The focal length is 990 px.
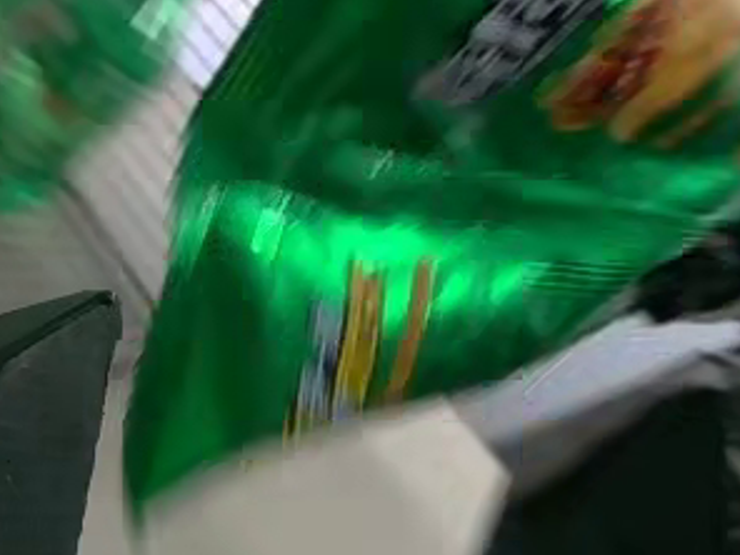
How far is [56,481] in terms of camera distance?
0.278 feet

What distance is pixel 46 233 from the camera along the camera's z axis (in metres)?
0.491

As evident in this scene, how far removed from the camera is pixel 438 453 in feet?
2.700

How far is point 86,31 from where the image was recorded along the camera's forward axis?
1.412ft

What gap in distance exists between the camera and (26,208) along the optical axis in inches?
18.70
